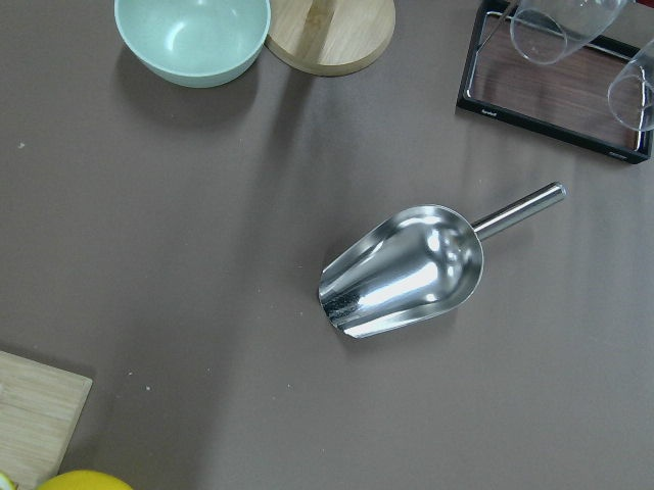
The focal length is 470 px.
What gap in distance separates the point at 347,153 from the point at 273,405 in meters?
0.25

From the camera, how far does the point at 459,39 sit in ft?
1.70

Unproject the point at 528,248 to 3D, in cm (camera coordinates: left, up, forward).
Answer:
(-20.0, -0.5, 47.2)

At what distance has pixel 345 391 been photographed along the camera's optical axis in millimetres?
418

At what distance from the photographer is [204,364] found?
1.337 feet

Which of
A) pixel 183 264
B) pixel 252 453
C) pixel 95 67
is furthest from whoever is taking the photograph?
pixel 95 67

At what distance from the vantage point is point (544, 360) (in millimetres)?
449

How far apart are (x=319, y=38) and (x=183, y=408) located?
0.38 m

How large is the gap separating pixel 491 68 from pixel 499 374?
12.54 inches

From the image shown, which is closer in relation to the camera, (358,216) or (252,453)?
(252,453)

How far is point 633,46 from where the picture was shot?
1.766 feet

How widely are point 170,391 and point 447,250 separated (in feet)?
0.89

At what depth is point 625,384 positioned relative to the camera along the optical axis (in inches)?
17.90

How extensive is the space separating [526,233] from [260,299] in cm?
27.3

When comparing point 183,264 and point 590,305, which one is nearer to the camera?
point 183,264

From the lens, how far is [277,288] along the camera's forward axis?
1.413 ft

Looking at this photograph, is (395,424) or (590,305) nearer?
(395,424)

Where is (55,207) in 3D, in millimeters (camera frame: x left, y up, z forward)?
(242, 32, 420)

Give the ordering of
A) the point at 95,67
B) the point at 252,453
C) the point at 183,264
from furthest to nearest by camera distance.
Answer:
the point at 95,67
the point at 183,264
the point at 252,453

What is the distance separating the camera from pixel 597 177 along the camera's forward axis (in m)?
0.50

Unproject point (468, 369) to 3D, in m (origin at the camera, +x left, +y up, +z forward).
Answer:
(-0.130, -0.116, 0.437)

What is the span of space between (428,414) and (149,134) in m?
0.36

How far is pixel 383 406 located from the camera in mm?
420
